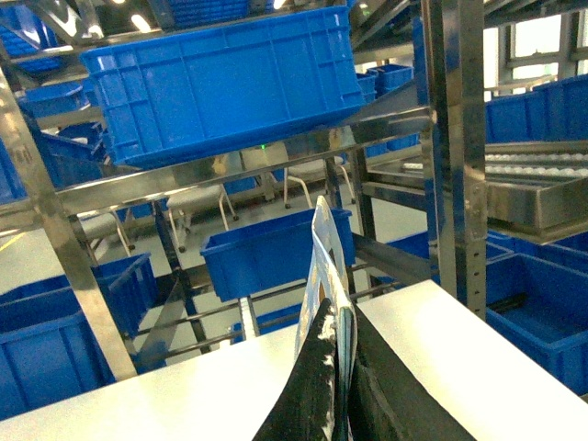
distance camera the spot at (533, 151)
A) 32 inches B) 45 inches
B
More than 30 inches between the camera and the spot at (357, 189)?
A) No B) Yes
B
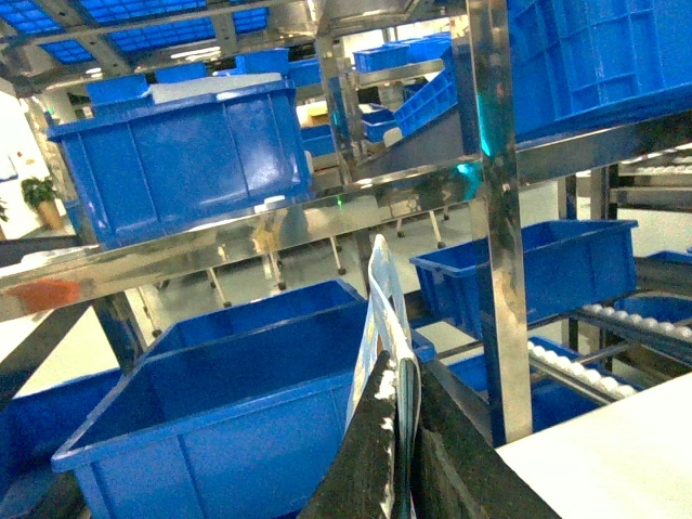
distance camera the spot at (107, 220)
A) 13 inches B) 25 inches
B
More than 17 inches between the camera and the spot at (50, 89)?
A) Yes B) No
A
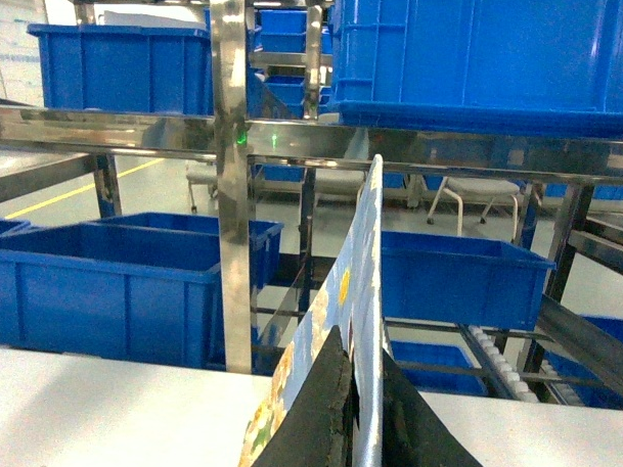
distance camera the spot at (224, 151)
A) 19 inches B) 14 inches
A
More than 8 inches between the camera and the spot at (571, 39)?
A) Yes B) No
A
